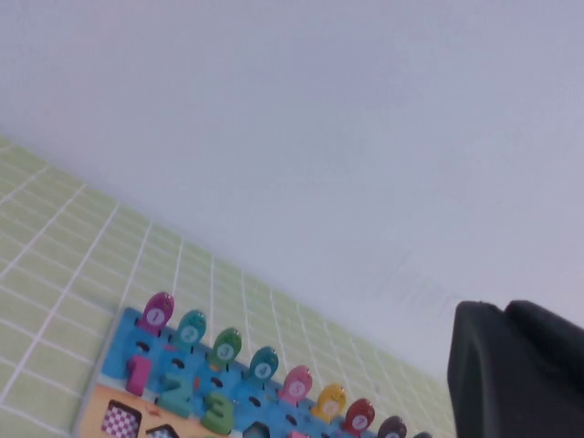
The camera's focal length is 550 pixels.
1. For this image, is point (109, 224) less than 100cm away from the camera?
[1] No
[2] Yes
2
